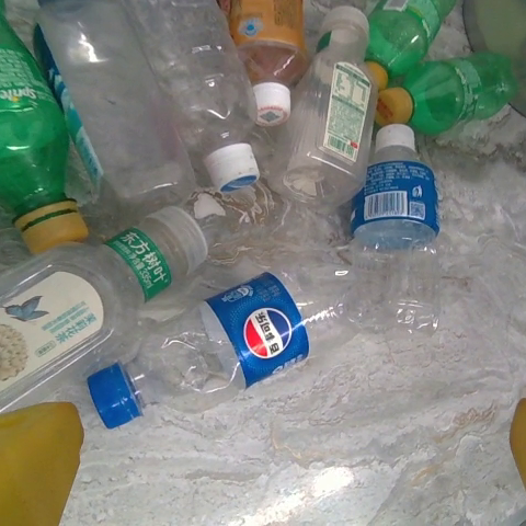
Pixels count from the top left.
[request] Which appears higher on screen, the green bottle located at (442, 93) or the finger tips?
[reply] In the picture, the green bottle located at (442, 93) appears higher than the finger tips.
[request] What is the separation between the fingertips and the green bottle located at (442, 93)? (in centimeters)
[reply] The green bottle located at (442, 93) lies roughly 33.8 centimeters from the fingertips.
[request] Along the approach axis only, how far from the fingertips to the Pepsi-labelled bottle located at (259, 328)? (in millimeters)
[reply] The fingertips would draw even with the Pepsi-labelled bottle located at (259, 328) after a forward move of 121 millimeters.
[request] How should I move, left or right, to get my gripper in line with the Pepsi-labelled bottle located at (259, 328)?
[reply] From the hand's current position, the Pepsi-labelled bottle located at (259, 328) is to the left.
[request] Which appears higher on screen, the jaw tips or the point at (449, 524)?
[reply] The jaw tips are higher in the image.
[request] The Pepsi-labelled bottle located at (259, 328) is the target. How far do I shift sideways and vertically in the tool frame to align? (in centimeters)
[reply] The in-plane displacement from the gripper axis to the Pepsi-labelled bottle located at (259, 328) amounts to 1.8 centimeters to the left and 5.6 centimeters down.
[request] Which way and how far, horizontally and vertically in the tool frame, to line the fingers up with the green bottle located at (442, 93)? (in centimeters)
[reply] To center the green bottle located at (442, 93) on the tool axis, the gripper moves 12.2 centimeters to the right and 4.6 centimeters up.
